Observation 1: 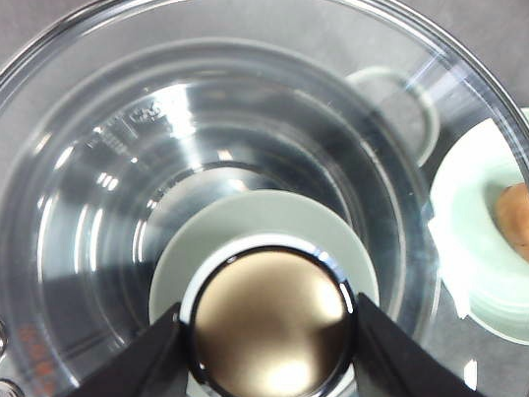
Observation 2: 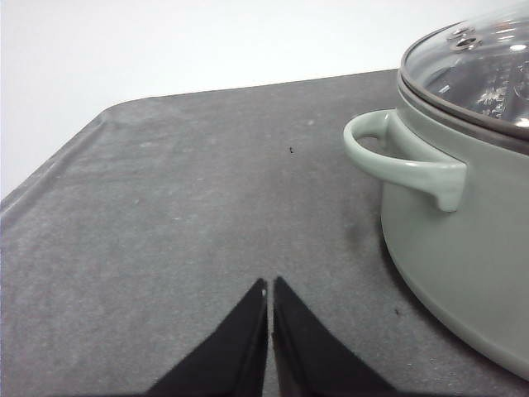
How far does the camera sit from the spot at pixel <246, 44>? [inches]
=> about 27 inches
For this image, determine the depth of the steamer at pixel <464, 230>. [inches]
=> about 7 inches
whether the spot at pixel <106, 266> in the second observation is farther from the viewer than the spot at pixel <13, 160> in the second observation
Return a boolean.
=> false
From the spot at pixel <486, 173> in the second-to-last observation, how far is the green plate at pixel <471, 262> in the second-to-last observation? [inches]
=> about 3 inches
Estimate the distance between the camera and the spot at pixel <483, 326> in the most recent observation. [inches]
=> about 7 inches
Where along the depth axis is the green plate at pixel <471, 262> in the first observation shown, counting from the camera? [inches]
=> about 15 inches
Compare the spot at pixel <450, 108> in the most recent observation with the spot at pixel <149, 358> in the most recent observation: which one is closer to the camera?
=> the spot at pixel <450, 108> in the most recent observation
